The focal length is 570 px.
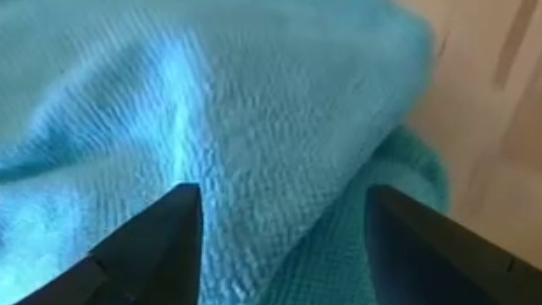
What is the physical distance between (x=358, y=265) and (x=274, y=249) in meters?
0.03

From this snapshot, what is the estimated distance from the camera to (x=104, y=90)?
0.445 ft

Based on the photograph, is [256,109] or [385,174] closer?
[256,109]

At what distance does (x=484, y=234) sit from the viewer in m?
0.19

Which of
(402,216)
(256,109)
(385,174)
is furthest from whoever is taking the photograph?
(385,174)

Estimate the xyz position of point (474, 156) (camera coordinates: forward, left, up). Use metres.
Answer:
(0.192, -0.067, -0.001)

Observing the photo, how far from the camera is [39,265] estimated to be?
0.13m

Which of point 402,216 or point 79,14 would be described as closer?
point 402,216

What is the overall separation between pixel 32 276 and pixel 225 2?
0.275ft

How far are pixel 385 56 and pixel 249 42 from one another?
0.04 meters

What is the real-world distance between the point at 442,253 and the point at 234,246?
0.05 metres

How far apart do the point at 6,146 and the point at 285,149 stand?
6.9cm

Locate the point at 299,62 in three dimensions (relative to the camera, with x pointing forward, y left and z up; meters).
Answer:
(0.137, -0.007, 0.022)

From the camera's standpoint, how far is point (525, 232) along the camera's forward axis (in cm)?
19.3

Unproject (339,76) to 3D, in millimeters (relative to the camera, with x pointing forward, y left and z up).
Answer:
(139, -16, 19)

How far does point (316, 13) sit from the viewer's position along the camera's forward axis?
15.8 centimetres

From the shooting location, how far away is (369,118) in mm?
138

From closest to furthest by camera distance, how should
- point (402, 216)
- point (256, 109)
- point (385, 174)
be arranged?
1. point (402, 216)
2. point (256, 109)
3. point (385, 174)

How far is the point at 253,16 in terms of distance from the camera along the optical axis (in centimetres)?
14.4

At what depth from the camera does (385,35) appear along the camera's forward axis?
152mm

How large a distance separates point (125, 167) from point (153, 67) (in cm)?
2.5

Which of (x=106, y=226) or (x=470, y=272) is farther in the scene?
(x=106, y=226)

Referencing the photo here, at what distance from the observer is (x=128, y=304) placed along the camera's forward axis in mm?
62
